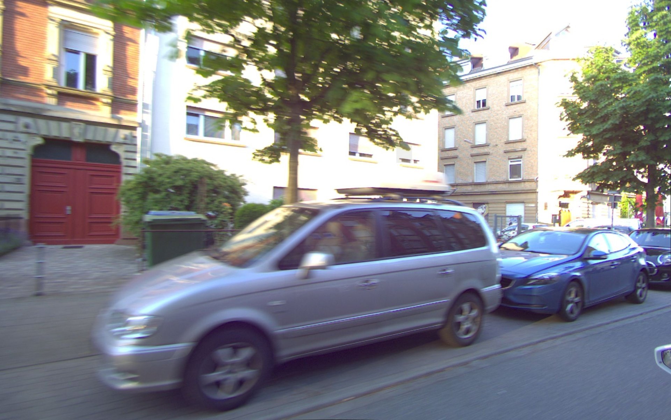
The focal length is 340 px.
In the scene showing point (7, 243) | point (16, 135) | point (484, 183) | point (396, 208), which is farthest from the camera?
point (484, 183)

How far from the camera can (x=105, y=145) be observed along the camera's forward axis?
497 inches

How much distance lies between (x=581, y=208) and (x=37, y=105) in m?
36.0

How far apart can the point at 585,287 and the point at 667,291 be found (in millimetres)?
3868

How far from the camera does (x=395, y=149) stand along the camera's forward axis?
22.8 feet

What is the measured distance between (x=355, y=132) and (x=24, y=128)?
1151cm

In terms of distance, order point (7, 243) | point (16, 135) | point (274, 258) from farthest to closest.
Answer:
1. point (16, 135)
2. point (7, 243)
3. point (274, 258)

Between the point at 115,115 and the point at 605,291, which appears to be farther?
the point at 115,115

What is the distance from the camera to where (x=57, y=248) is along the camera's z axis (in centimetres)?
1074

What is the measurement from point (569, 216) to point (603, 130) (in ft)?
65.4

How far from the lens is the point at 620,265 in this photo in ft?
20.8

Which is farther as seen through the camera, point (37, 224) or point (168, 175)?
point (37, 224)

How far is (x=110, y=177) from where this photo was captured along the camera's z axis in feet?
41.6

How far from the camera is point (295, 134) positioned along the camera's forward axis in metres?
5.27

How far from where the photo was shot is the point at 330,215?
3.47 m

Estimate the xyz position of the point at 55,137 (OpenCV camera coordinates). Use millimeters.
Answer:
(-9720, -2471, 11853)

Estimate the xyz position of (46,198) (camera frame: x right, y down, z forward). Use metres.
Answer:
(-9.97, -0.45, 11.77)

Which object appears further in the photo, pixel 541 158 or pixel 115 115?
pixel 541 158

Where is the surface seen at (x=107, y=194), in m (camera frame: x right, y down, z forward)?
(-8.49, -0.64, 12.67)

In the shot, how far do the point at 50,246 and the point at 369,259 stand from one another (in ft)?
39.3

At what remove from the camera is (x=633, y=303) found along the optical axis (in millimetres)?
6540

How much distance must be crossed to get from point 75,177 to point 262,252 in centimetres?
1270

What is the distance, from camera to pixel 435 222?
4.16m
